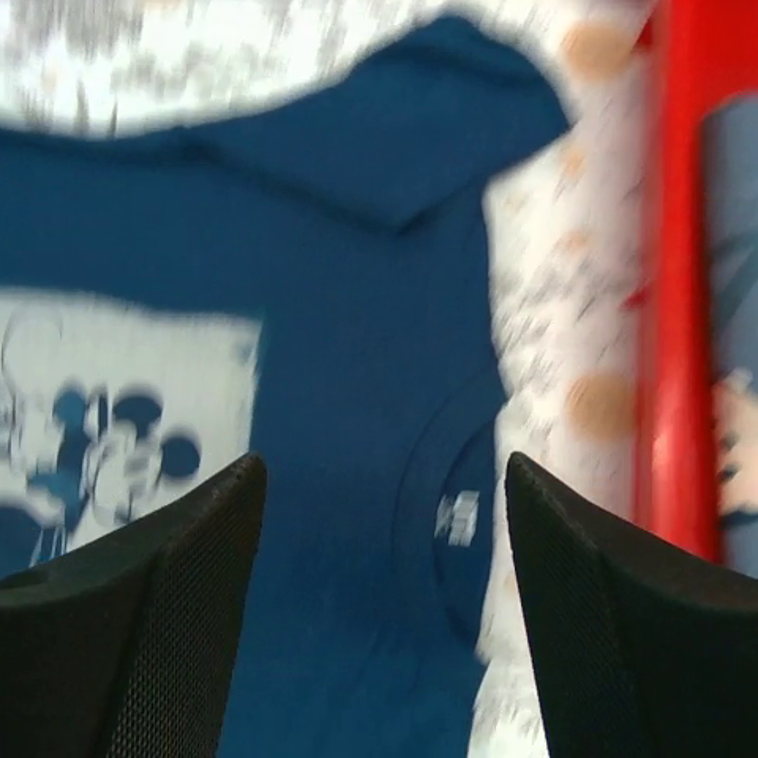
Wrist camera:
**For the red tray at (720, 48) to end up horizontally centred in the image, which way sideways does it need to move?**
Left

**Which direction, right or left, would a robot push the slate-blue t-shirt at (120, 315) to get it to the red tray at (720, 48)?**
Right

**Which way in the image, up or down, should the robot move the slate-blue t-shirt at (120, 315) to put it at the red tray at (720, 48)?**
Up

